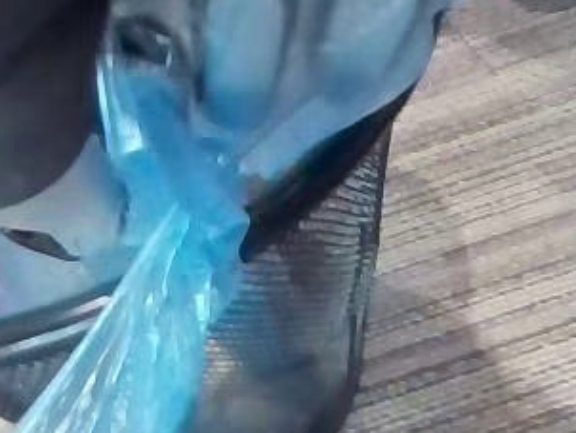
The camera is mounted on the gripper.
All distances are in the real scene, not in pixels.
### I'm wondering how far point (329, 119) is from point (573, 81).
Approx. 467 mm.

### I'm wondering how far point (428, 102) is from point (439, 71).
Approx. 37 mm.

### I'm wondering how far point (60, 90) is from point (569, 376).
Approx. 363 mm.

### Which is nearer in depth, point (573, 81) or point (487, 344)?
Point (487, 344).

